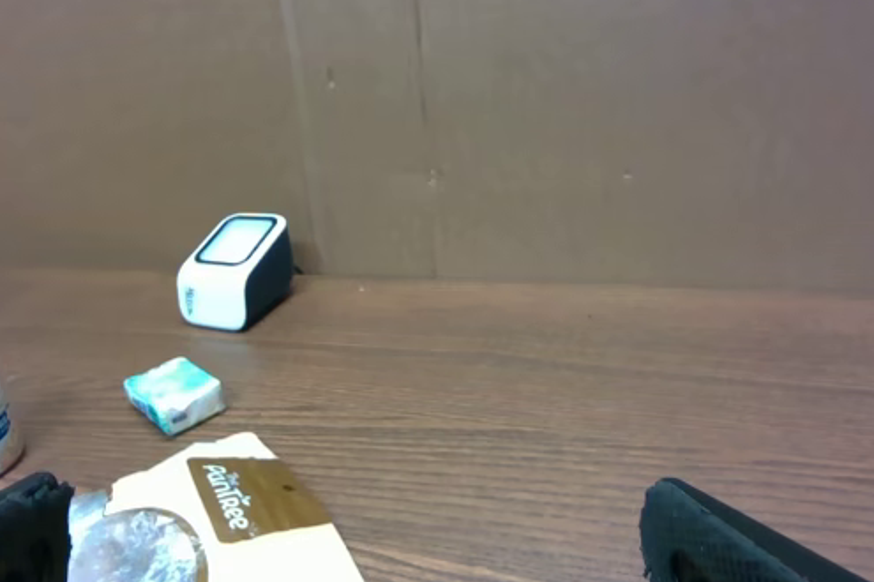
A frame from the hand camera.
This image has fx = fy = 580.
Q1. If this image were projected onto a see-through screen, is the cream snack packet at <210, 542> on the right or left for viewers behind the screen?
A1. Right.

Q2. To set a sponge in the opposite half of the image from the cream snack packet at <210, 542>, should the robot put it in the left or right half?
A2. Right.

